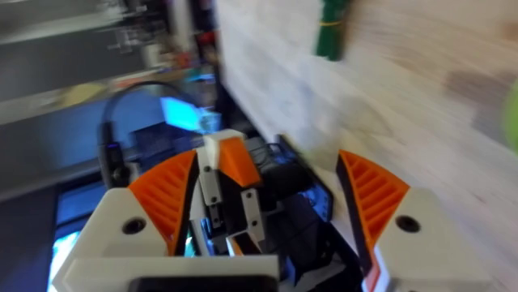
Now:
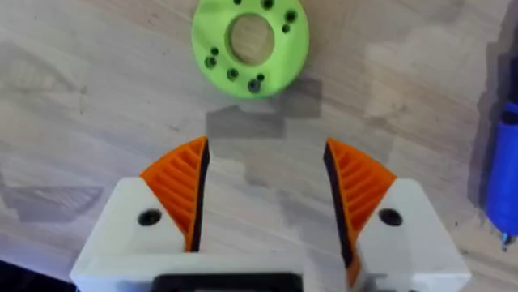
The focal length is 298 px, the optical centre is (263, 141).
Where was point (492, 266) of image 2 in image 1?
out of view
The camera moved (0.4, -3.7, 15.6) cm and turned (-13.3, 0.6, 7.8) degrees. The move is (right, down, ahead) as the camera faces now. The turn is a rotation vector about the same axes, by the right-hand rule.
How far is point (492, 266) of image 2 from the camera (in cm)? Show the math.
In image 1: out of view, so can't triangulate
Depth ≈ 30.7 cm
